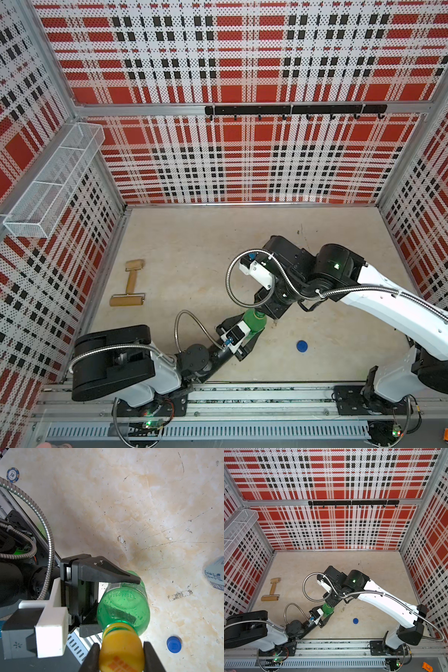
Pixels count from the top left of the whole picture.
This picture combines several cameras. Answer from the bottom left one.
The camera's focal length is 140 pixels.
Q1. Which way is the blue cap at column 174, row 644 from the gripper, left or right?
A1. right

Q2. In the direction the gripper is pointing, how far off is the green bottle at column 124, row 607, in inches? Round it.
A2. 2 in

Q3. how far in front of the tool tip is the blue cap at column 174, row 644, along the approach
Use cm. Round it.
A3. 17 cm

